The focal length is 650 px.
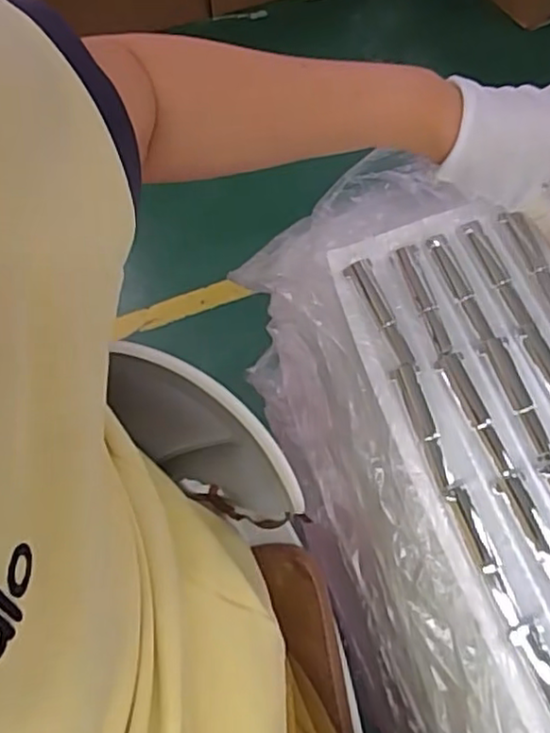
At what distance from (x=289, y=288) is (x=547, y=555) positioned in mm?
218

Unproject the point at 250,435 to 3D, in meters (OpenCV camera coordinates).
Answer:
(-0.012, 0.034, 0.350)

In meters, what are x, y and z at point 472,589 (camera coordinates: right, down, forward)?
(0.113, 0.124, 0.401)

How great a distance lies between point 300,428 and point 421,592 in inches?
9.43

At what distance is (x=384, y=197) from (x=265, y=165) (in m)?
0.106

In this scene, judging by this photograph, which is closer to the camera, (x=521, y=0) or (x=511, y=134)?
(x=511, y=134)

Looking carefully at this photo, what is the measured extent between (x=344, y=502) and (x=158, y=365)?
304mm

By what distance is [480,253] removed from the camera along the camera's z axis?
443mm

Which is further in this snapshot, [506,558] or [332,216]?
[332,216]

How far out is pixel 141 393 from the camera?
34.5 cm

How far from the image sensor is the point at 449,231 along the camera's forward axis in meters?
0.448

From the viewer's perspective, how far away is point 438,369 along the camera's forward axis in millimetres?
426

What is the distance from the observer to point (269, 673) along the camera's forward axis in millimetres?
389

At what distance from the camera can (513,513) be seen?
40.8cm

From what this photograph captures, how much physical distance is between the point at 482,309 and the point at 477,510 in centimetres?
12.7

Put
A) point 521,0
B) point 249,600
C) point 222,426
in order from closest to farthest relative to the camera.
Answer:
point 222,426 < point 249,600 < point 521,0

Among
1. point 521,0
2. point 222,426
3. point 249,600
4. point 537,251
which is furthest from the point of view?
point 521,0

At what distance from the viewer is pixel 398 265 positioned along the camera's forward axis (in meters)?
0.450

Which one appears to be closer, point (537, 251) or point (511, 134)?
point (511, 134)

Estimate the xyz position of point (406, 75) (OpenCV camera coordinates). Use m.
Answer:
(0.081, -0.178, 0.372)

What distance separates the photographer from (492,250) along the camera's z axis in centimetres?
44.2

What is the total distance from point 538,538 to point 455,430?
7.5 centimetres

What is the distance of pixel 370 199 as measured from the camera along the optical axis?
464 mm
